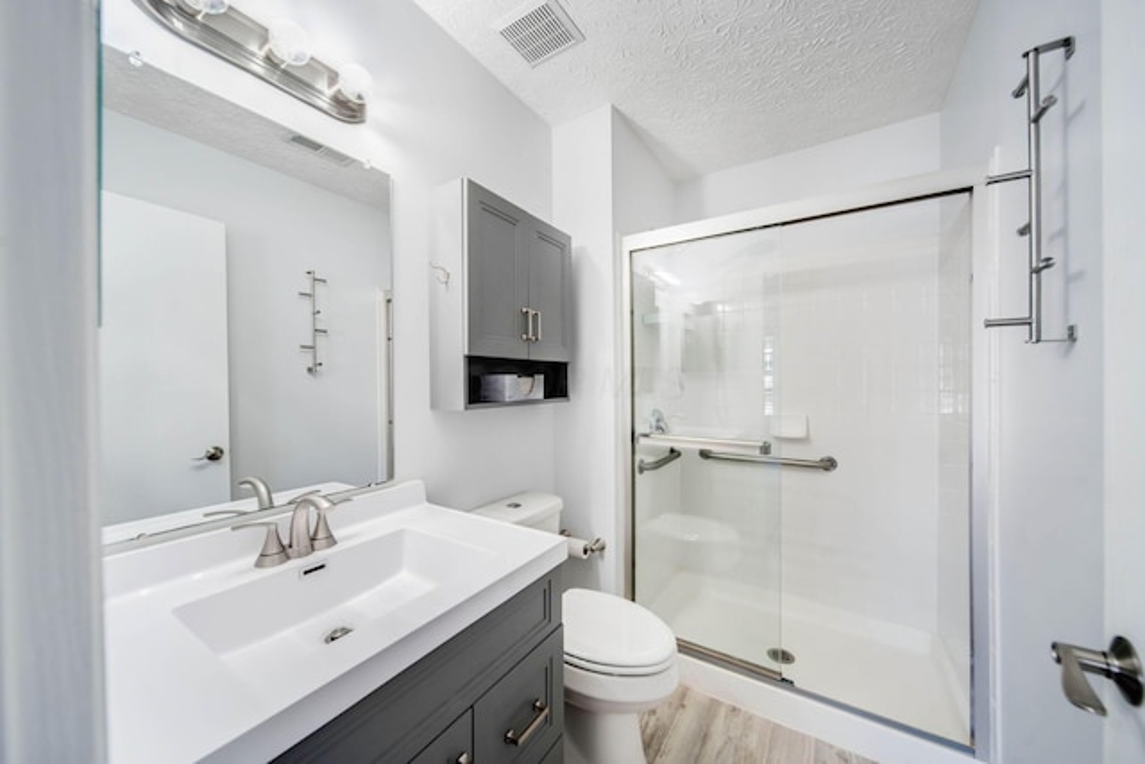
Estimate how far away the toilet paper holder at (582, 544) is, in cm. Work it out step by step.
Edge pixels: (560, 534), (606, 544)
Real span ~ 20.2 cm
Apparent span = sqrt((606 - 560)**2 + (544 - 534)**2) = 47 px
Focal length ~ 420 px
Depth = focal length * real span / apparent span = 420 * 20.2 / 47 = 180.5 cm
